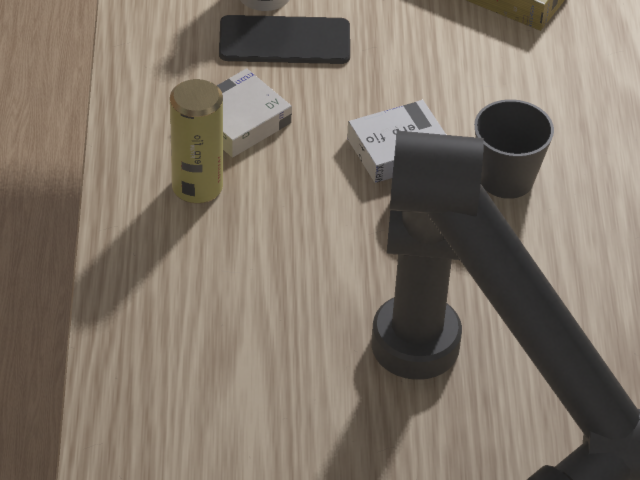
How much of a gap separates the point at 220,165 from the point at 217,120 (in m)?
0.069

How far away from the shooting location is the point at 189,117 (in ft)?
6.877

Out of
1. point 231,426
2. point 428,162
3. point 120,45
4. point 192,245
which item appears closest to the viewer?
point 428,162

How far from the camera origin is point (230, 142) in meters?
2.224

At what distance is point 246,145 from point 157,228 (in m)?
0.145

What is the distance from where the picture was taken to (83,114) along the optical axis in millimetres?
3569

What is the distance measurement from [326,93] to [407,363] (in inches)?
15.84

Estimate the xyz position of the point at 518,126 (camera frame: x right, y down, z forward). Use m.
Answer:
(0.207, -0.118, 2.219)

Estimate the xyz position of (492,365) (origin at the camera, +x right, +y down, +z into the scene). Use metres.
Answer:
(0.167, 0.122, 2.063)

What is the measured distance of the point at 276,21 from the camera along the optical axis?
7.780 feet

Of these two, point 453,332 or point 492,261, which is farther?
point 453,332

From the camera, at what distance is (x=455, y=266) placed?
2148 mm

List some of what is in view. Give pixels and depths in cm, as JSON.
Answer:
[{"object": "can", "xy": [196, 140], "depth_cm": 211.9}, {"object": "cup", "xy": [512, 145], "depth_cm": 223.5}]

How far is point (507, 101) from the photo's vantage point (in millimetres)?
2201

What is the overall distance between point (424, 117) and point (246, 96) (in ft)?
0.626

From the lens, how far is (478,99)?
2.311 m

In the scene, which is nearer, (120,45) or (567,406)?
(567,406)

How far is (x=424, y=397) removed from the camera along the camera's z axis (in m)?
2.034
